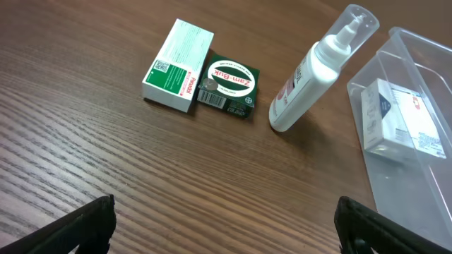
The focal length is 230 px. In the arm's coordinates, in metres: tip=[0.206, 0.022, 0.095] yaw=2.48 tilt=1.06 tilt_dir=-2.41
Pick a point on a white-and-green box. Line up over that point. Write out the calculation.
White-and-green box: at (171, 77)
Going straight down, the gripper lands at: (183, 240)
Gap right in the image ≈ -0.032 m
Gap up in the image ≈ 0.147 m
Image right, in the arm's axes = (cos(yaw), sin(yaw)) = (cos(2.48), sin(2.48)) = (-0.789, 0.614)
Image up, in the arm's axes = (-sin(yaw), cos(yaw)) = (-0.614, -0.789)
Move = gap right · image right + gap up · image up = -0.032 · (-0.789, 0.614) + 0.147 · (-0.614, -0.789) = (-0.065, -0.136) m
Goal = tip + move = (0.206, 0.022) + (-0.065, -0.136) = (0.141, -0.114) m
Distance to move = √((-0.065)² + (-0.136)²) = 0.151 m
Already lined up (within 0.02 m)? 0.151 ≥ 0.02, so no
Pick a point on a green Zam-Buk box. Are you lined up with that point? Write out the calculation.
Green Zam-Buk box: at (228, 85)
Going straight down, the gripper lands at: (183, 240)
Gap right in the image ≈ 0.029 m
Gap up in the image ≈ 0.156 m
Image right, in the arm's axes = (cos(yaw), sin(yaw)) = (cos(2.48), sin(2.48)) = (-0.789, 0.614)
Image up, in the arm's axes = (-sin(yaw), cos(yaw)) = (-0.614, -0.789)
Move = gap right · image right + gap up · image up = 0.029 · (-0.789, 0.614) + 0.156 · (-0.614, -0.789) = (-0.119, -0.105) m
Goal = tip + move = (0.206, 0.022) + (-0.119, -0.105) = (0.087, -0.083) m
Distance to move = √((-0.119)² + (-0.105)²) = 0.159 m
Lined up (within 0.02 m)? 0.159 ≥ 0.02, so no
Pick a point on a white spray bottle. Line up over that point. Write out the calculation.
White spray bottle: at (318, 70)
Going straight down, the gripper lands at: (183, 240)
Gap right in the image ≈ 0.090 m
Gap up in the image ≈ 0.127 m
Image right, in the arm's axes = (cos(yaw), sin(yaw)) = (cos(2.48), sin(2.48)) = (-0.789, 0.614)
Image up, in the arm's axes = (-sin(yaw), cos(yaw)) = (-0.614, -0.789)
Move = gap right · image right + gap up · image up = 0.090 · (-0.789, 0.614) + 0.127 · (-0.614, -0.789) = (-0.149, -0.045) m
Goal = tip + move = (0.206, 0.022) + (-0.149, -0.045) = (0.057, -0.023) m
Distance to move = √((-0.149)² + (-0.045)²) = 0.156 m
Already lined up (within 0.02 m)? 0.156 ≥ 0.02, so no
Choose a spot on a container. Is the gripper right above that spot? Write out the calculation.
Container: at (410, 63)
Going straight down, the gripper lands at: (183, 240)
Gap right in the image ≈ 0.222 m
Gap up in the image ≈ 0.178 m
Image right, in the arm's axes = (cos(yaw), sin(yaw)) = (cos(2.48), sin(2.48)) = (-0.789, 0.614)
Image up, in the arm's axes = (-sin(yaw), cos(yaw)) = (-0.614, -0.789)
Move = gap right · image right + gap up · image up = 0.222 · (-0.789, 0.614) + 0.178 · (-0.614, -0.789) = (-0.284, -0.004) m
Goal = tip + move = (0.206, 0.022) + (-0.284, -0.004) = (-0.078, 0.018) m
Distance to move = √((-0.284)² + (-0.004)²) = 0.284 m
Lined up (within 0.02 m)? 0.284 ≥ 0.02, so no
